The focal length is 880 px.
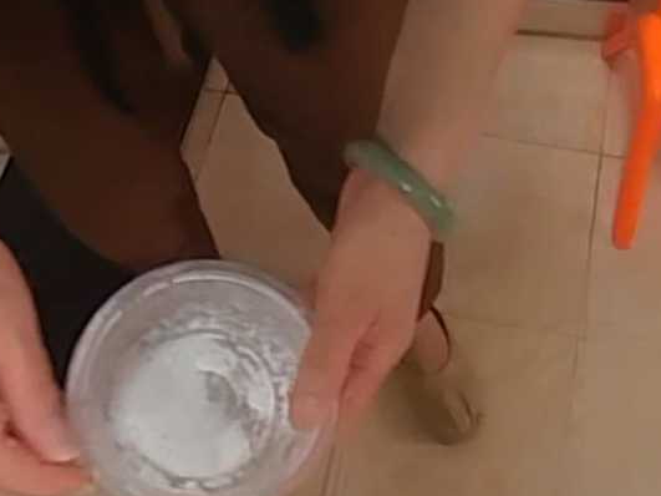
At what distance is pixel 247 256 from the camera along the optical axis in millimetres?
1399

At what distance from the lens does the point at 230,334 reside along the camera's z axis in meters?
0.47

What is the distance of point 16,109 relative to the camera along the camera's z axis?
71.2 centimetres

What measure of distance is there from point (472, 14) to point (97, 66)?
0.35 m

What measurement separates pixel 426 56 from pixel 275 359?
0.569 feet

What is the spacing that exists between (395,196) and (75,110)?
390 mm

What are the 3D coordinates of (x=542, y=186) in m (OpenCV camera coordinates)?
(0.321, -0.093, 1.303)

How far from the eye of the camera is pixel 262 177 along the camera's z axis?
141.3cm

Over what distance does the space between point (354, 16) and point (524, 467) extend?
705mm

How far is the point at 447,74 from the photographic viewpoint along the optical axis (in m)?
0.41

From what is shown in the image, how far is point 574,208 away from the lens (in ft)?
4.23

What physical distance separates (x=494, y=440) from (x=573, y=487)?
0.12m

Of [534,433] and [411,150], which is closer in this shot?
[411,150]

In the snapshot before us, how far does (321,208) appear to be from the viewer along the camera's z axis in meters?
0.92

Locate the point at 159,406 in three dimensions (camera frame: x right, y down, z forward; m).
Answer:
(-0.083, 0.079, 0.455)

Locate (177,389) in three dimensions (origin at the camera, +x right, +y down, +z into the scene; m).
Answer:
(-0.075, 0.071, 0.461)

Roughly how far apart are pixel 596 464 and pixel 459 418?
201 mm

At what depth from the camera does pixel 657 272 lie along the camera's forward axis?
1.25 metres

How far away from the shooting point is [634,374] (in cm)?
119.2
